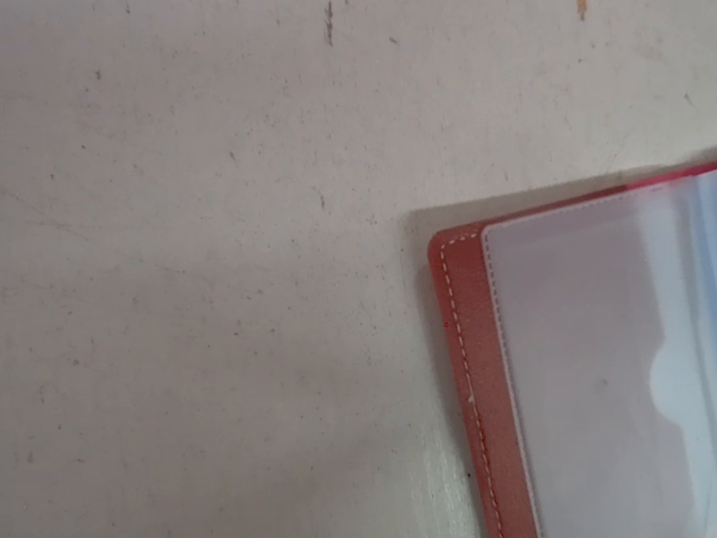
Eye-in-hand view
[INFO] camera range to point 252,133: 14.1cm
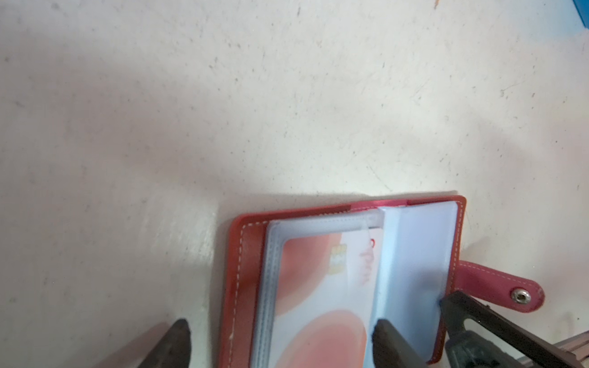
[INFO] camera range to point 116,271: 8.7cm
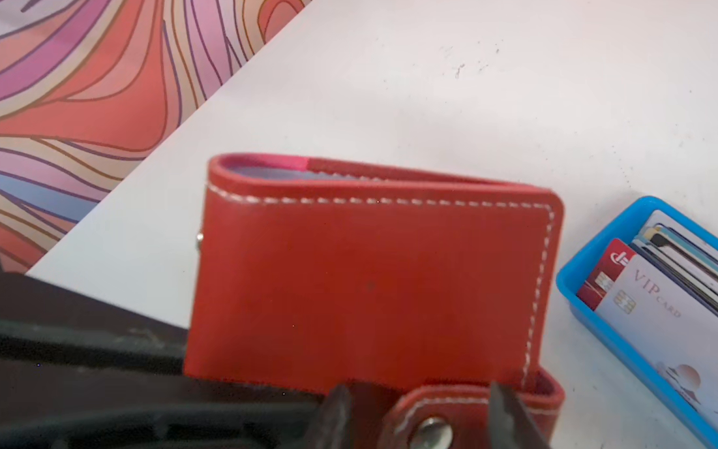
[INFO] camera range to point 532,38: 45.7cm
